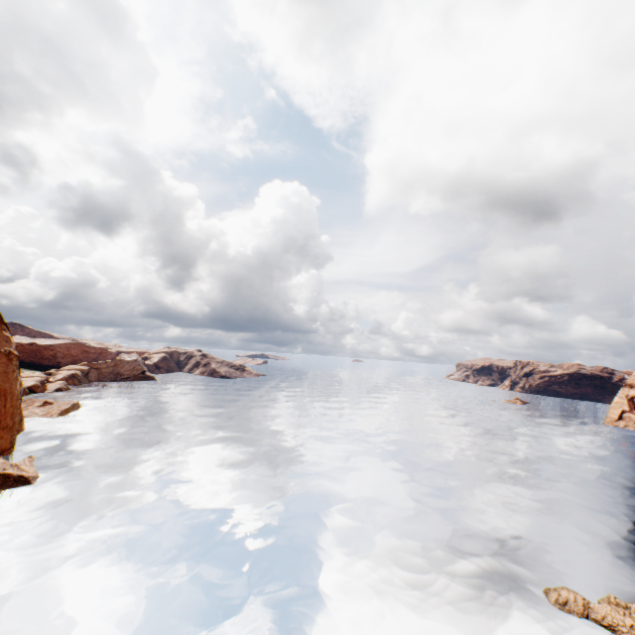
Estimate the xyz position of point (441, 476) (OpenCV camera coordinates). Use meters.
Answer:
(16.16, 20.83, 41.53)

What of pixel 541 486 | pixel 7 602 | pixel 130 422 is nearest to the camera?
pixel 7 602

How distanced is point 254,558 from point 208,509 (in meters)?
8.28

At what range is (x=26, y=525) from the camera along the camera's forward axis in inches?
1011

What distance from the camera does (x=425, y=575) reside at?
2288 centimetres

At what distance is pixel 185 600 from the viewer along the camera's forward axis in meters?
19.4

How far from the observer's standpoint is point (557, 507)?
34.9m

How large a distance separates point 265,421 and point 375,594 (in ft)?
151

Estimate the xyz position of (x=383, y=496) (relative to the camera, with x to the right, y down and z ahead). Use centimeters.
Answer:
(723, 1962, 3478)

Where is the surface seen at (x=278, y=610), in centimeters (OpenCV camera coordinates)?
(-235, 1762, 1908)

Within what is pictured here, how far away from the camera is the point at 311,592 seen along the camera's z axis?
67.7 feet

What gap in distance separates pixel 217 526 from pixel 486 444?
5007 centimetres

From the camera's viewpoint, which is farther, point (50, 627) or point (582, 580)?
point (582, 580)

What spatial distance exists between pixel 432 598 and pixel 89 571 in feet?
74.7

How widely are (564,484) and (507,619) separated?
30.1 metres

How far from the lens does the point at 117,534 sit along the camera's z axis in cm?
2531

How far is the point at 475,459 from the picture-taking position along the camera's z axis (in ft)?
161

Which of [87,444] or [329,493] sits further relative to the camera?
[87,444]

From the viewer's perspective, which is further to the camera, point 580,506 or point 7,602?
point 580,506

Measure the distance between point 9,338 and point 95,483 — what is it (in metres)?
25.4

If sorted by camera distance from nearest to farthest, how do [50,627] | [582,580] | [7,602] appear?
[50,627]
[7,602]
[582,580]

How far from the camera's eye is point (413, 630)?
18297 millimetres

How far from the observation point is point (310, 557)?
79.0ft
